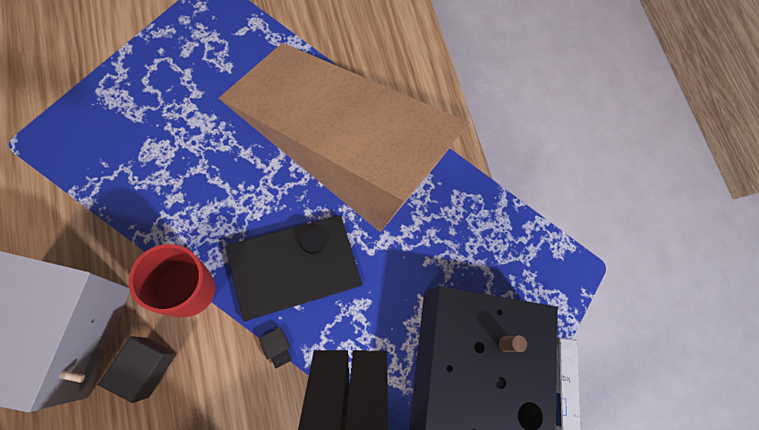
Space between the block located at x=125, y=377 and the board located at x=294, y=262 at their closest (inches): 2.1
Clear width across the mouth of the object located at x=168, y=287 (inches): 1.6
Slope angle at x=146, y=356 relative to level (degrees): 0
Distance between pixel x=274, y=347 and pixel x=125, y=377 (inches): 4.0
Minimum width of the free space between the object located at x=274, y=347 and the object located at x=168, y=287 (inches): 1.9
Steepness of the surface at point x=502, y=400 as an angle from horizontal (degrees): 0
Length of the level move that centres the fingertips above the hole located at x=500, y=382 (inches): 5.4
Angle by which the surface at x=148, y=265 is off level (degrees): 90
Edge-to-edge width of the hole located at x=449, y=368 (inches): 0.2
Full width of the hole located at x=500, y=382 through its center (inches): 0.3
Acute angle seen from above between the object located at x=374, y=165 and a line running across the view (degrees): 38
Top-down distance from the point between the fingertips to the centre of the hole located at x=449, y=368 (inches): 3.8
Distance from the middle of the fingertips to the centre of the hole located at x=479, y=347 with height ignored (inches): 4.8
